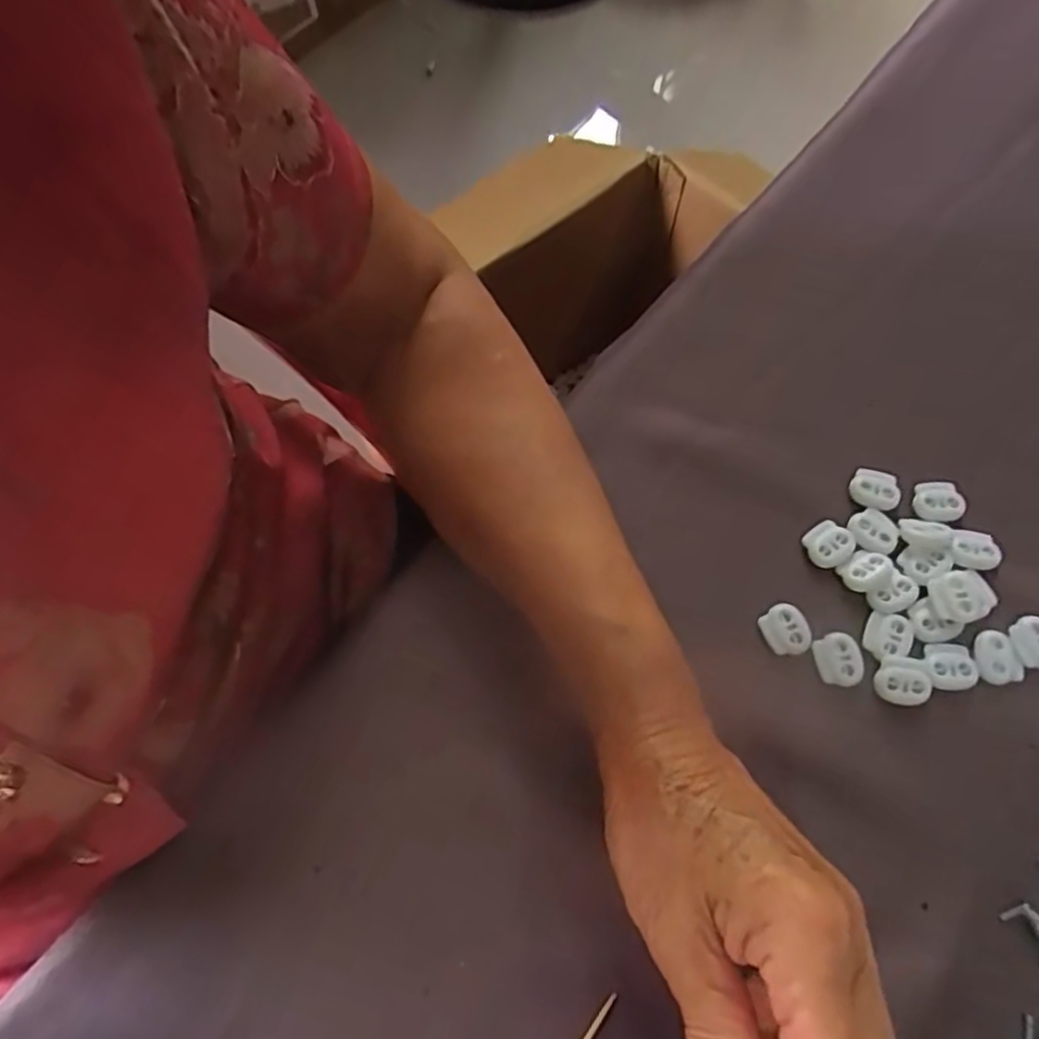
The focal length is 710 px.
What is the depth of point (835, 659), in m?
0.299
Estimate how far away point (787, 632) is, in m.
0.305
